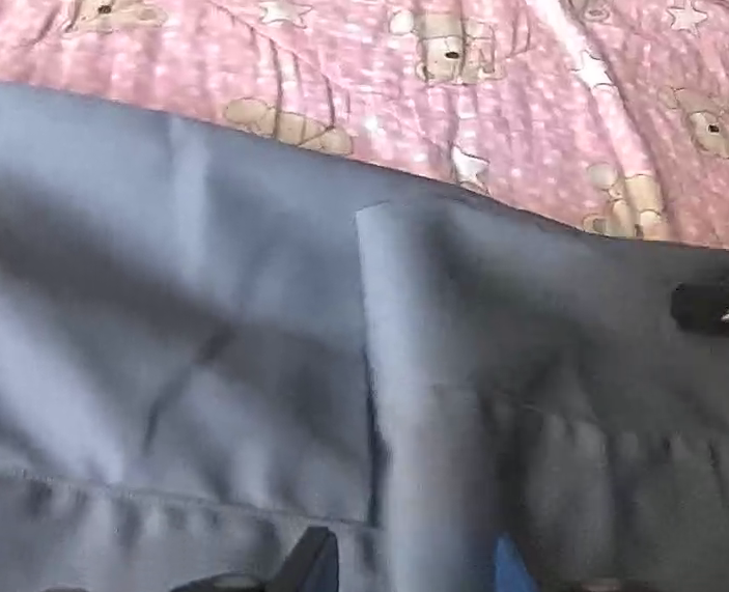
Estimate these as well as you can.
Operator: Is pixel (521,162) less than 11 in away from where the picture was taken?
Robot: no
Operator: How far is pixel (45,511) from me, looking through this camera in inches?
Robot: 8.1 in
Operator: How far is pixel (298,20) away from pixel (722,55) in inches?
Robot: 10.6 in
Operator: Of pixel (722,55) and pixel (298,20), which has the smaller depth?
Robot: pixel (298,20)
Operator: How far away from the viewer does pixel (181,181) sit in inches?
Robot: 10.9 in
